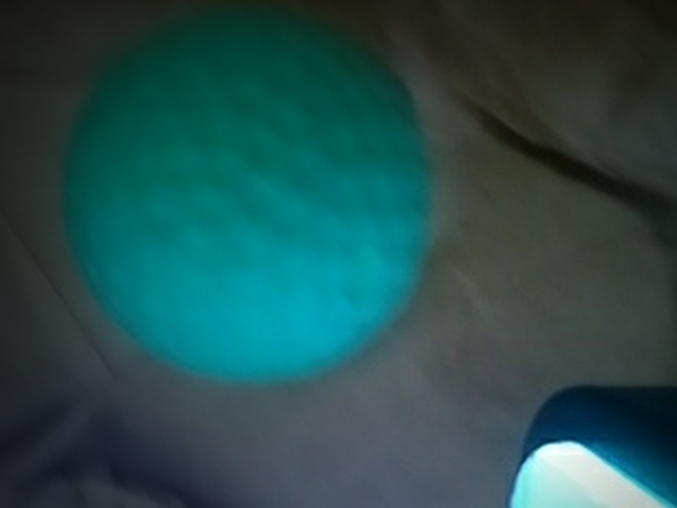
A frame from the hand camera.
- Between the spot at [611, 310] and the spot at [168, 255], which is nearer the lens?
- the spot at [168, 255]
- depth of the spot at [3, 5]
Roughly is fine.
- 3 inches
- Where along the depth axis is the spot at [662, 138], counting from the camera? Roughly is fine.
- 3 inches
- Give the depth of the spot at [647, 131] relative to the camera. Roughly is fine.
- 3 inches
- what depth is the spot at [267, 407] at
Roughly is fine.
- 4 inches
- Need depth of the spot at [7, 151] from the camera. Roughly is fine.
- 4 inches
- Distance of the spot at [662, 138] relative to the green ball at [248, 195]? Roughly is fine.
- 2 inches
